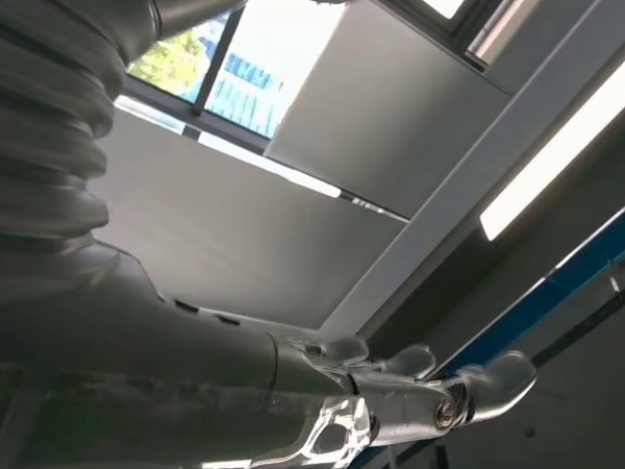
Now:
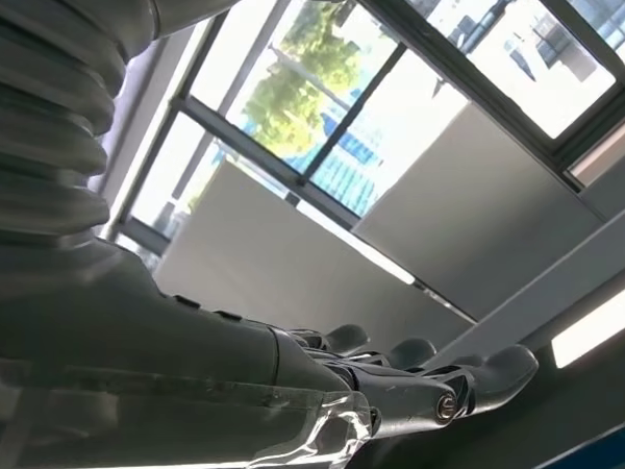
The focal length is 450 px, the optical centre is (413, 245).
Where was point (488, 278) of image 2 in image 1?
[412, 176]
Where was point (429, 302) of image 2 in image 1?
[361, 212]
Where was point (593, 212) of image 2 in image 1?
[499, 88]
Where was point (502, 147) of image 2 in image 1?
[399, 36]
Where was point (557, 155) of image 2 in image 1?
[456, 36]
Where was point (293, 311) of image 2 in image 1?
[222, 249]
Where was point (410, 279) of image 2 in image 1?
[336, 192]
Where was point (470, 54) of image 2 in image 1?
out of view
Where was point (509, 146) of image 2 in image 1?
[406, 34]
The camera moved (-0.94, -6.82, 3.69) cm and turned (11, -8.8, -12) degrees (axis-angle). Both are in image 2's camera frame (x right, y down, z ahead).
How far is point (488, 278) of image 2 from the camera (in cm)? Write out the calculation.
In image 1: (412, 176)
Lens distortion: small
With the camera's turn undone = (412, 176) rotated by (-11, 8.8, 12) degrees = (486, 271)
Parallax in y = 271 - 278 = -7 px, too small to triangulate
Depth ≈ 381.5 cm
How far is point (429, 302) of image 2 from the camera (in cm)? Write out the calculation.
In image 1: (361, 212)
Lens distortion: small
With the camera's turn undone = (361, 212) rotated by (-11, 8.8, 12) degrees = (429, 295)
Parallax in y = 295 - 302 = -7 px, too small to triangulate
Depth ≈ 393.1 cm
